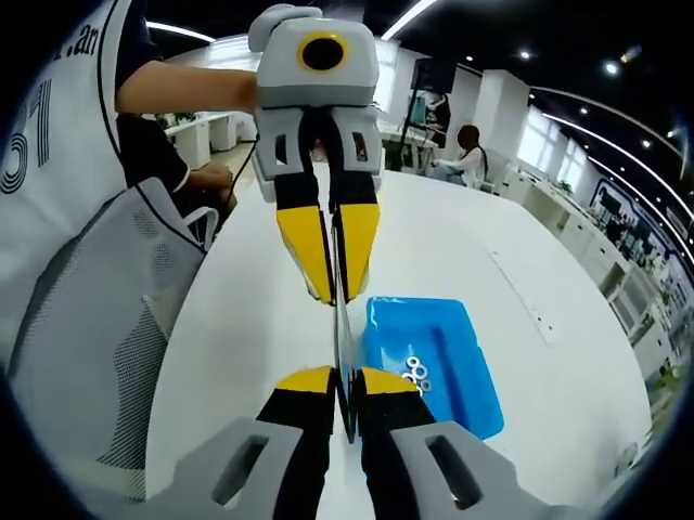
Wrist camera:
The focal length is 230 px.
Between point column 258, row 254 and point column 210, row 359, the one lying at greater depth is point column 258, row 254.
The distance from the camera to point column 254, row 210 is 453 millimeters.
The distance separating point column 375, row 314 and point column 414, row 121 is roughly 1929 millimeters.
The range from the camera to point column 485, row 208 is 704 millimeters.
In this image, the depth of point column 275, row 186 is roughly 109 millimeters.
